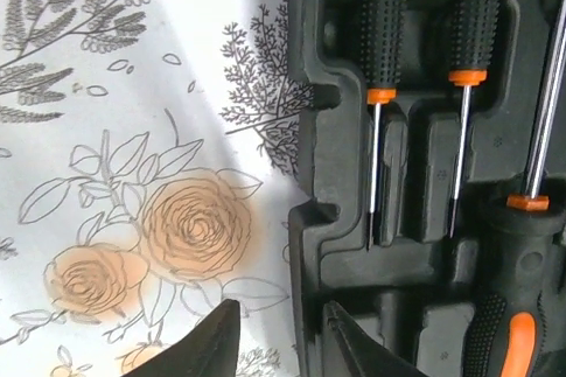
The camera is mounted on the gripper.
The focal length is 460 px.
Which half, top or bottom, does the black-and-orange handle seen at (505,334) occupy after the frame is given a three-quarter turn anticlockwise?
Answer: Bottom
If the camera pans left, will the thin dark-shafted screwdriver seen at (480,7) drift toward the middle of the frame?
Answer: No
Bucketing x into two bins where bin 0 is the right half, which does the thin dark-shafted screwdriver seen at (480,7) fall in, column 1 or column 0?
Answer: Column 0
